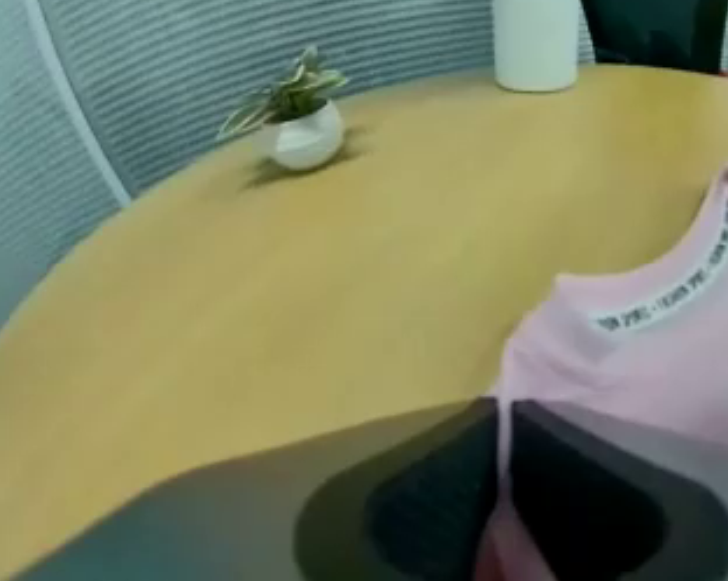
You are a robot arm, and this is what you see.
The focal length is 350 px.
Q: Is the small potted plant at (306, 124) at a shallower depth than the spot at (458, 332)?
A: nope
